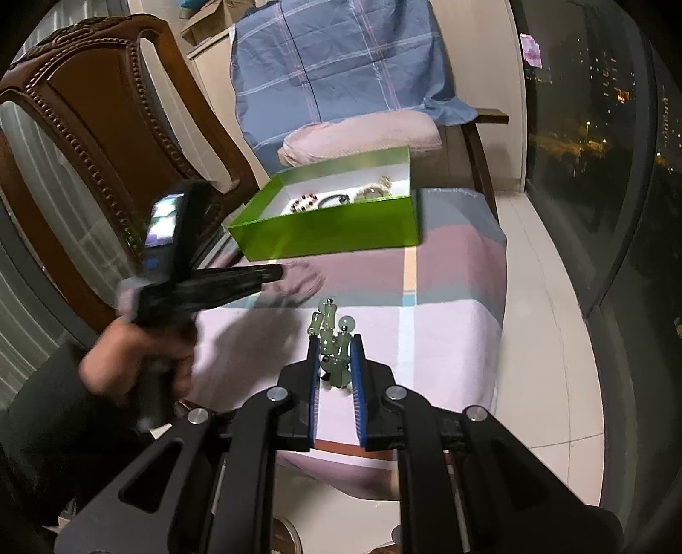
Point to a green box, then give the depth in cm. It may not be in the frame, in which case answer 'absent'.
332,230, 33.4 cm

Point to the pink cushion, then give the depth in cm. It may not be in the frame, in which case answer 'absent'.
362,132, 54.1 cm

